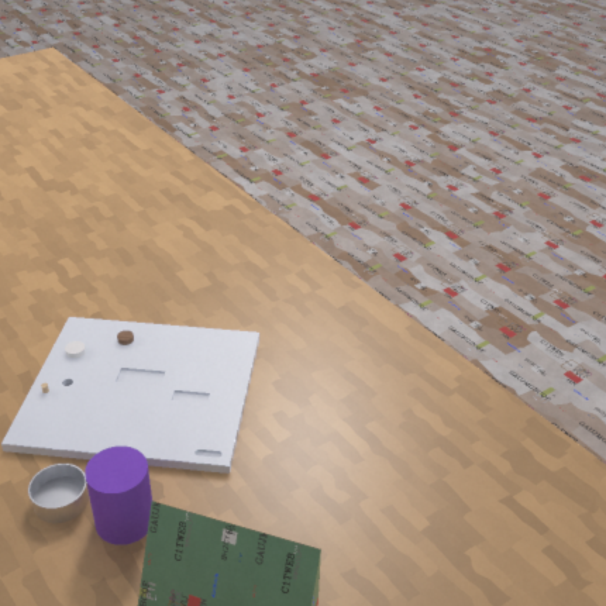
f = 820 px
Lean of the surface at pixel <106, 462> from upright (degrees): 90 degrees
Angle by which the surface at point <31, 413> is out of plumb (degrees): 90 degrees
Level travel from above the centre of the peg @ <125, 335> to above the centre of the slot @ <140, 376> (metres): 0.064 m
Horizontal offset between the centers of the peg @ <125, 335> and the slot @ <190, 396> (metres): 0.119 m
